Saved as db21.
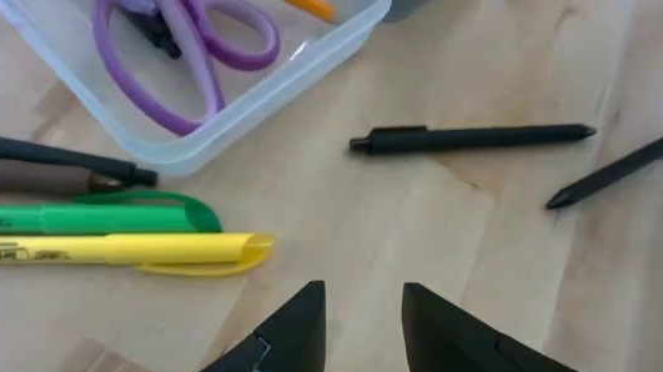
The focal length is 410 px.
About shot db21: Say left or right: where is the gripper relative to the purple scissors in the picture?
right

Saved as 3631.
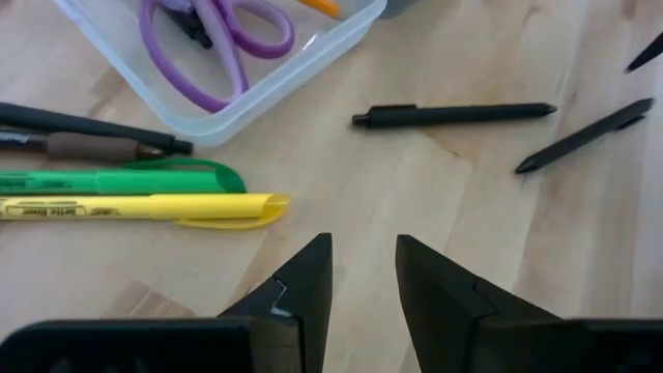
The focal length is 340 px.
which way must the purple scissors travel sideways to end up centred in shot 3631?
right

